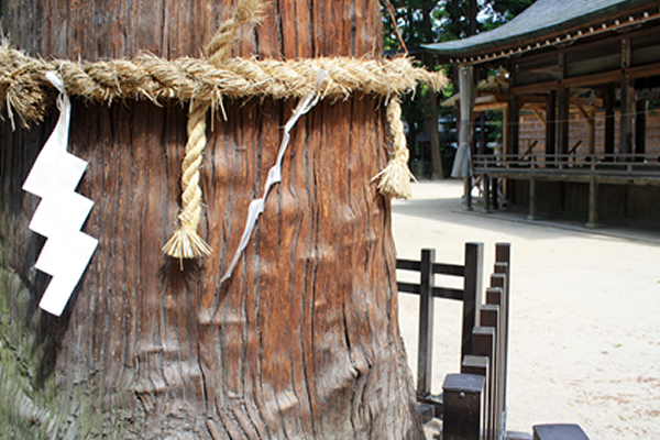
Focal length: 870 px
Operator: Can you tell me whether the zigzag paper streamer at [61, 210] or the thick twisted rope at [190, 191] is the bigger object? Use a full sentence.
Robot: Setting the zigzag paper streamer at [61, 210] against the thick twisted rope at [190, 191], the bigger one is the zigzag paper streamer.
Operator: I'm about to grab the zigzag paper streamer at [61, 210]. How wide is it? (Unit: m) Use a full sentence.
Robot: The real-world width of the zigzag paper streamer at [61, 210] is close to 0.11 m.
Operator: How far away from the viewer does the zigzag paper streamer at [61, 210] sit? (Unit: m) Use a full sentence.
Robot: The camera's distance to the zigzag paper streamer at [61, 210] comes out to 1.69 m.
